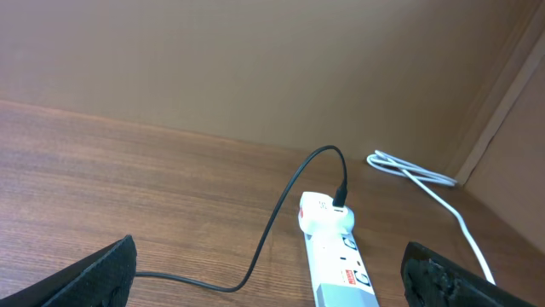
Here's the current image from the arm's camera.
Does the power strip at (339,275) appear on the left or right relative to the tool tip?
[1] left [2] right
2

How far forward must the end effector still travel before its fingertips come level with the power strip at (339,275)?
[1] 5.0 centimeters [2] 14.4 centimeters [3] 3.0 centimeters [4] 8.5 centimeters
2

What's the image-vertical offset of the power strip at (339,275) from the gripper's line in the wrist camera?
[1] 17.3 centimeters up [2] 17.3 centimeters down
2

